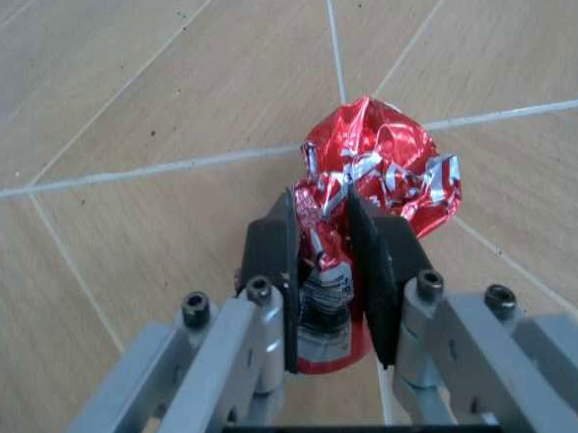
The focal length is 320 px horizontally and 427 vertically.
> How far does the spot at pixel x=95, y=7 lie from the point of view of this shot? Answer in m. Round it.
roughly 0.26 m
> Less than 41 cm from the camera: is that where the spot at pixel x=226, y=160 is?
yep
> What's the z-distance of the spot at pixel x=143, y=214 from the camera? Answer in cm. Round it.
roughly 19 cm
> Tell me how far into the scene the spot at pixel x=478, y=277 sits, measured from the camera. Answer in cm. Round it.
roughly 15 cm
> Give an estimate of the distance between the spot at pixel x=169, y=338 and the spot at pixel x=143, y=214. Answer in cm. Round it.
roughly 13 cm
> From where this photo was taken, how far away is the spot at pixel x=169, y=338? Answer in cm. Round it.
roughly 8 cm
